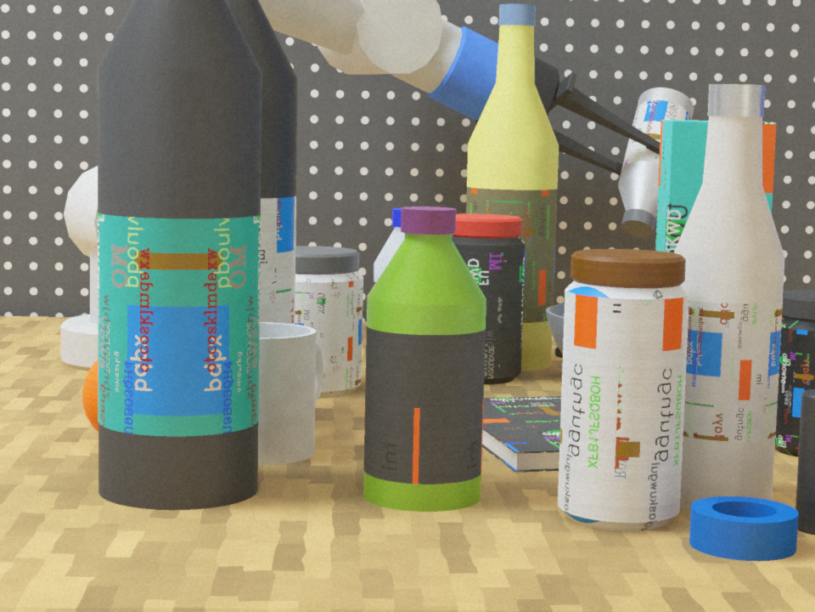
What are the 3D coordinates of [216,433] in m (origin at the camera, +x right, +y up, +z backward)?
(-0.102, -0.068, -0.835)

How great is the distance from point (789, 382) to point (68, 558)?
0.478 metres

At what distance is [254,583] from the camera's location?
708 mm

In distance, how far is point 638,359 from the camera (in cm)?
79.4

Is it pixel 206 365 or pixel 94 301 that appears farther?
pixel 94 301

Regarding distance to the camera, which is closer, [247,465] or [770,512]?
[770,512]

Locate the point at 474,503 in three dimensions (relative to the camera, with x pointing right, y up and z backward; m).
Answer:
(0.037, -0.108, -0.858)

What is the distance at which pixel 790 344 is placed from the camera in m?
0.986

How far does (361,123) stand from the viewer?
5.133 ft

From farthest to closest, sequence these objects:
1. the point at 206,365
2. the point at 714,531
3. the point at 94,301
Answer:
the point at 94,301 → the point at 206,365 → the point at 714,531

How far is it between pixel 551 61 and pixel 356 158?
21.8 cm

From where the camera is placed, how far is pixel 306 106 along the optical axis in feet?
5.118

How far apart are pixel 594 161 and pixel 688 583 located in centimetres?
84.6

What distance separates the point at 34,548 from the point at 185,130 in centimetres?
22.4

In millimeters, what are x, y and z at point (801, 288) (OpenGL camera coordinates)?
(405, 18, -1607)

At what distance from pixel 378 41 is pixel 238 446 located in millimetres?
623

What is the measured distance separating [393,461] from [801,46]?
2.972 feet

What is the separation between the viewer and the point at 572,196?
5.196 ft

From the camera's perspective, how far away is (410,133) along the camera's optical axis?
156.8 cm

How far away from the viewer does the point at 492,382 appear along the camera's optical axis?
1.232 m

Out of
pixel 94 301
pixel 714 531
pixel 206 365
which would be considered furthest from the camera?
pixel 94 301

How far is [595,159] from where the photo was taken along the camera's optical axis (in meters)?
1.522

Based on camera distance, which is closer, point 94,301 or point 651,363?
point 651,363
